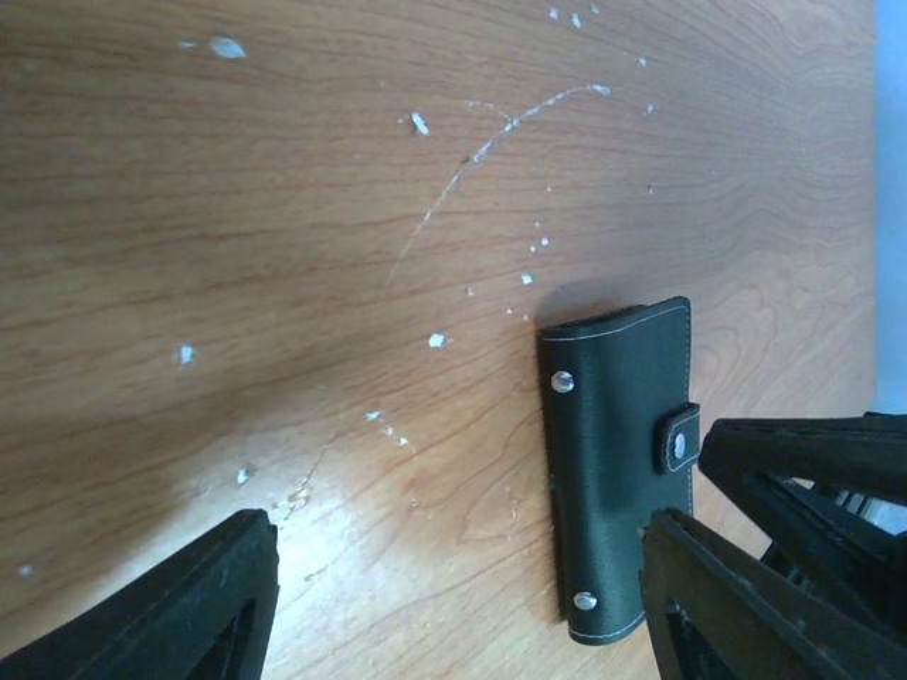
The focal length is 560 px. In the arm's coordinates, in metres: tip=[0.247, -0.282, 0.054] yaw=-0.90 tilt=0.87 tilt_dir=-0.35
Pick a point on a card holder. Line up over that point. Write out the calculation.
Card holder: at (621, 418)
Going straight down, the gripper lands at: (323, 492)
Gap right in the image: about 0.097 m
Gap up in the image: about 0.008 m
Image right, in the arm's axes = (cos(yaw), sin(yaw)) = (cos(-0.90), sin(-0.90)) = (0.622, -0.783)
Image up, in the arm's axes = (-sin(yaw), cos(yaw)) = (0.783, 0.622)
Move = gap right * image right + gap up * image up = 0.097 * (0.622, -0.783) + 0.008 * (0.783, 0.622) = (0.067, -0.071) m
Target = tip + move = (0.247, -0.282) + (0.067, -0.071) = (0.314, -0.353) m
Length of the move = sqrt(0.067^2 + (-0.071)^2) = 0.098 m
Already lined up (within 0.02 m)? 0.098 >= 0.02, so no
